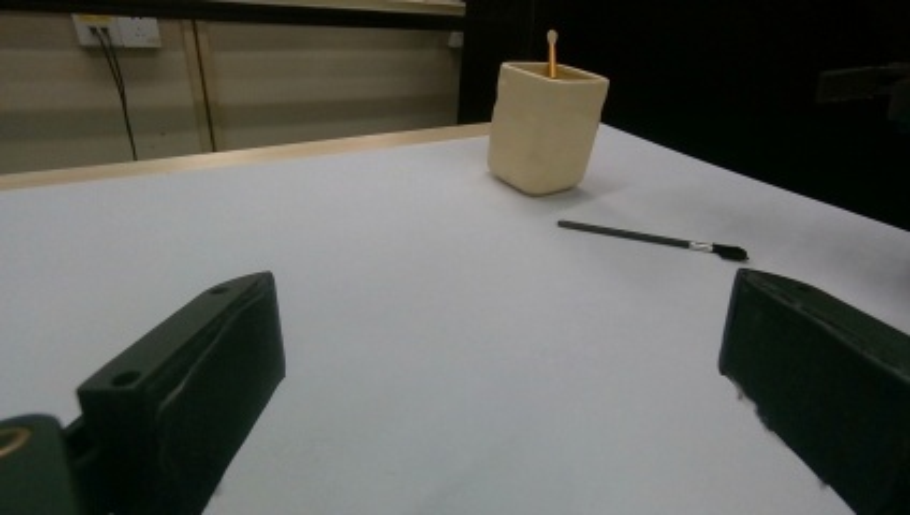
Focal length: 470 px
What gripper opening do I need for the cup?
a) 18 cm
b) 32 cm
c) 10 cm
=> c)
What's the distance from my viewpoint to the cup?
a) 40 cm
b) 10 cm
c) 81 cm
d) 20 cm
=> a)
